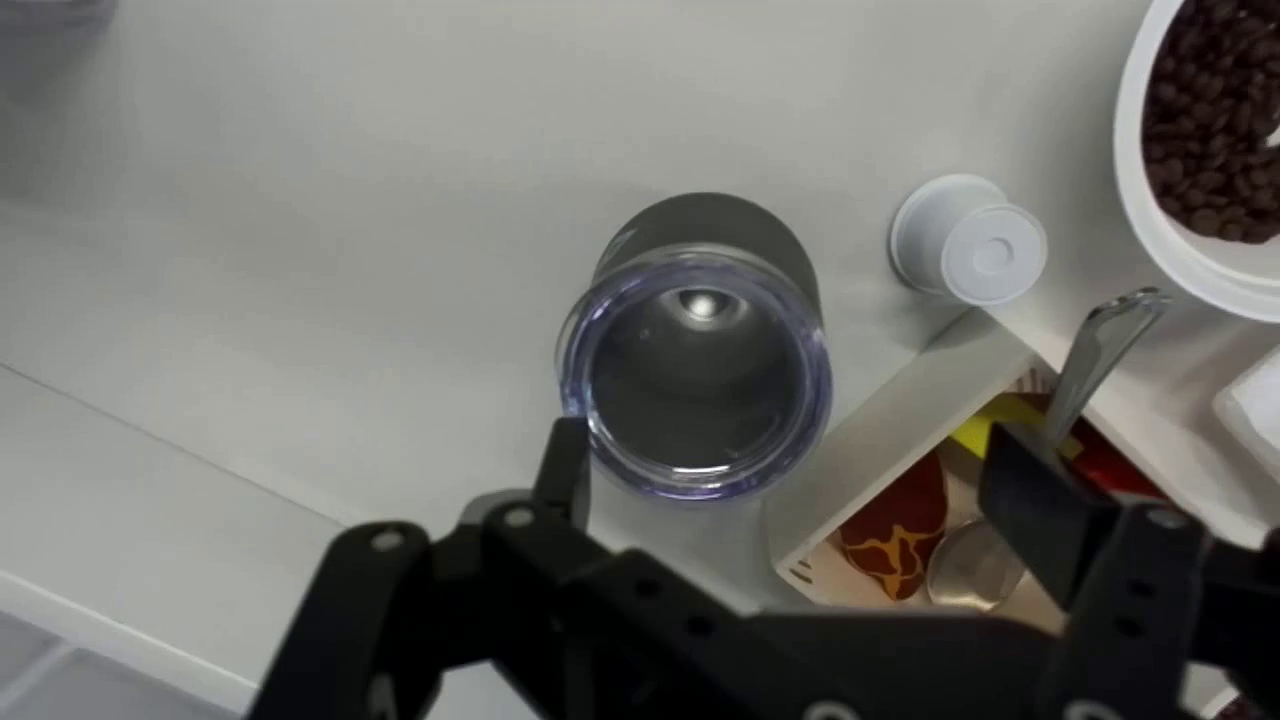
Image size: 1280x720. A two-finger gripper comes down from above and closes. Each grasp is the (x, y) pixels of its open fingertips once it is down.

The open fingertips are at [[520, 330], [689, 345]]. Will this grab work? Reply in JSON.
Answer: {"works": true}

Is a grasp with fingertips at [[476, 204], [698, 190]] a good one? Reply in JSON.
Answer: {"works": false, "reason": "slips"}

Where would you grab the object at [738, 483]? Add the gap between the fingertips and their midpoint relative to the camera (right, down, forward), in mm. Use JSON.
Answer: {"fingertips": [[557, 304], [828, 280]], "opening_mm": 90, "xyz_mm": [15, -23, 243]}

